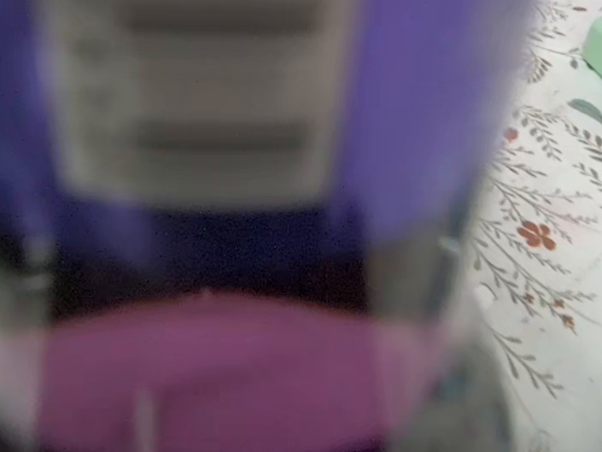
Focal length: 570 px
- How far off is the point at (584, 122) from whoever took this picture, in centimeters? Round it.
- 31 centimeters
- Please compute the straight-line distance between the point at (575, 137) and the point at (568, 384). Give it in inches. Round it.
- 5 inches
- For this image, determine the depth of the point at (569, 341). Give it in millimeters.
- 224 millimeters
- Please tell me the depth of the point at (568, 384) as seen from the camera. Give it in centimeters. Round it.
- 21 centimeters
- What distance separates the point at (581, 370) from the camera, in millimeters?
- 217 millimeters
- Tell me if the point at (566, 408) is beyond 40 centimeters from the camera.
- nope
